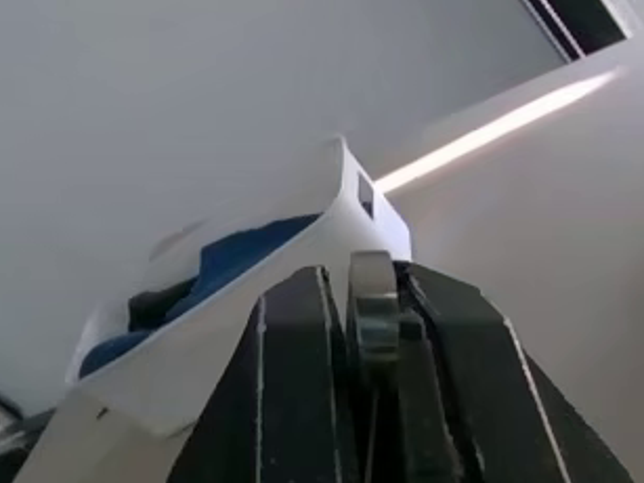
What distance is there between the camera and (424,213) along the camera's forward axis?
61.4 centimetres

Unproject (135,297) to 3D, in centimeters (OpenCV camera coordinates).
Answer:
(-14.1, 4.2, 62.2)

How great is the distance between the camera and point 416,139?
2.388ft

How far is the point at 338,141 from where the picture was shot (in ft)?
1.871

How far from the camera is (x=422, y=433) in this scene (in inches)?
2.68

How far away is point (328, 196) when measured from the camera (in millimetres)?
551

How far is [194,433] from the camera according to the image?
0.069m

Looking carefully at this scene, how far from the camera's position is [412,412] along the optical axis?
7.0 cm

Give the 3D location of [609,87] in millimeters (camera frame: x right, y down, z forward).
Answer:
(194, -105, 571)

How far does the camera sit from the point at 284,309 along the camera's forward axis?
82 millimetres

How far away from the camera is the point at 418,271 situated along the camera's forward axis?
3.57 inches

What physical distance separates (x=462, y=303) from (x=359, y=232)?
16.37 inches

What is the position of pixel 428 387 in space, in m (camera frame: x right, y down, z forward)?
(0.009, 0.013, 0.072)
